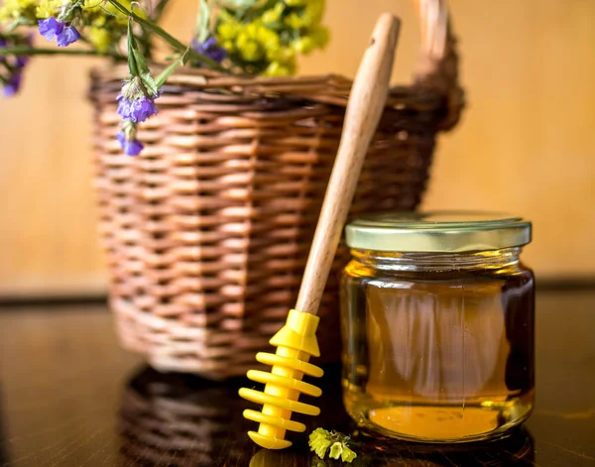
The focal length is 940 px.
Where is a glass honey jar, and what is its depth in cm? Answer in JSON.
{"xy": [438, 325], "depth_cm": 33.0}
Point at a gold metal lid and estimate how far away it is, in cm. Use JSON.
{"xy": [438, 231], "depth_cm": 32.9}
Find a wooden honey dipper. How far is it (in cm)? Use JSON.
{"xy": [320, 254], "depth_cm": 35.3}
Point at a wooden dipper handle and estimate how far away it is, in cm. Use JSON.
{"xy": [349, 159], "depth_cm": 35.4}
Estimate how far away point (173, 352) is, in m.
0.411
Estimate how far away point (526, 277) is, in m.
0.346
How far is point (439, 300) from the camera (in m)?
0.330
